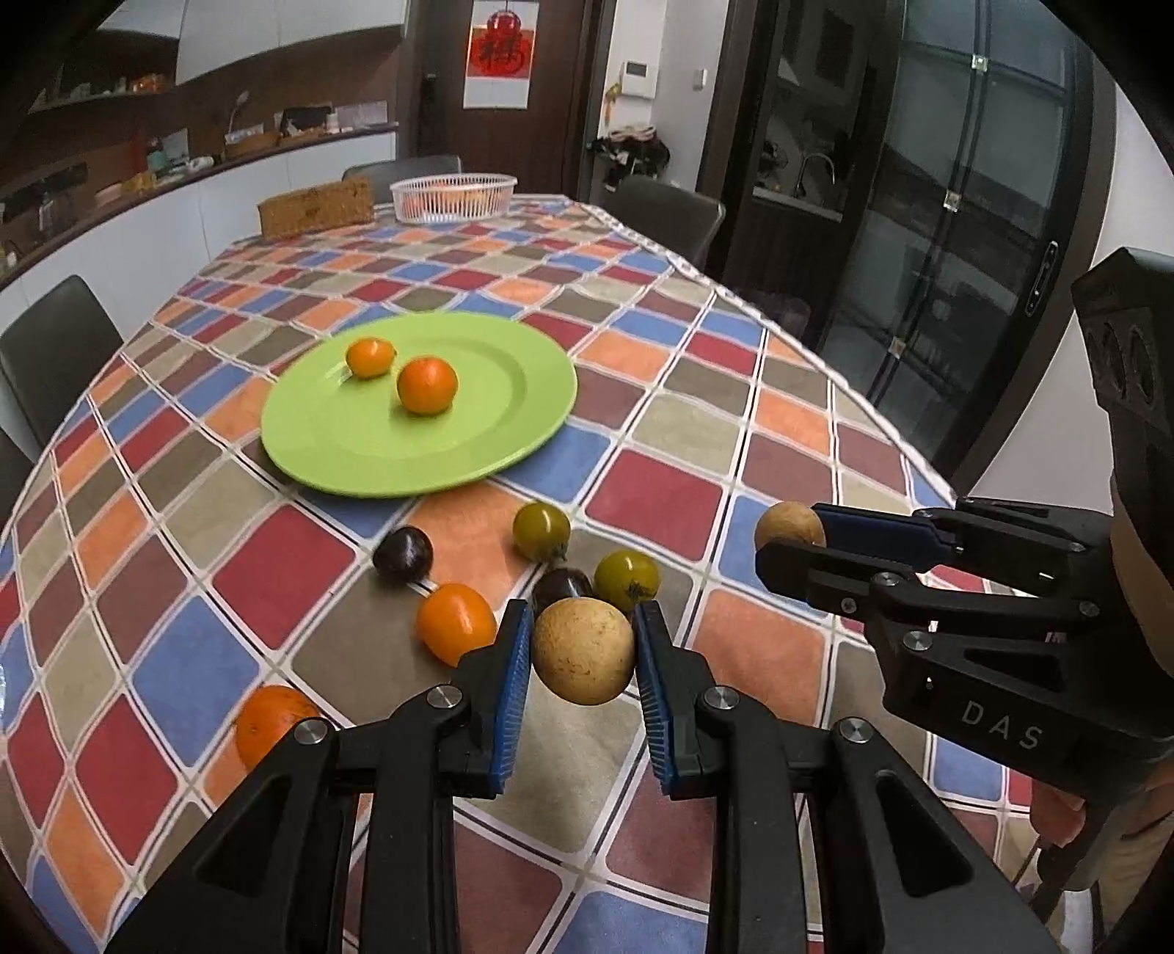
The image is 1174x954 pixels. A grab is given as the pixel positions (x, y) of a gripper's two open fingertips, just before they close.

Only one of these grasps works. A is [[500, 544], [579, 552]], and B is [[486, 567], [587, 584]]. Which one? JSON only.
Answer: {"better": "A", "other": "slips"}

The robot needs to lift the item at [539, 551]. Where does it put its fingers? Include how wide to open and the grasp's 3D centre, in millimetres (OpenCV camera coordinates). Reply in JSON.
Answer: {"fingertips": [[492, 539], [588, 548]], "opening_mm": 47, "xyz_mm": [-20, 22, 217]}

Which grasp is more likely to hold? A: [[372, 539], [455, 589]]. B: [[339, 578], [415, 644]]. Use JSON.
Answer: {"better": "A", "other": "misses"}

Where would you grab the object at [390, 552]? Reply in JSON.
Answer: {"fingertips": [[357, 583], [456, 551]]}

